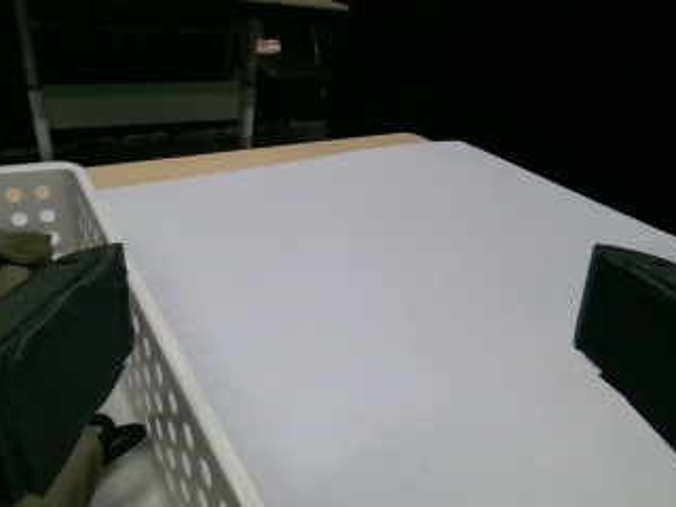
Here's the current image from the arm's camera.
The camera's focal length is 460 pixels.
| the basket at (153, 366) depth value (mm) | 175 |
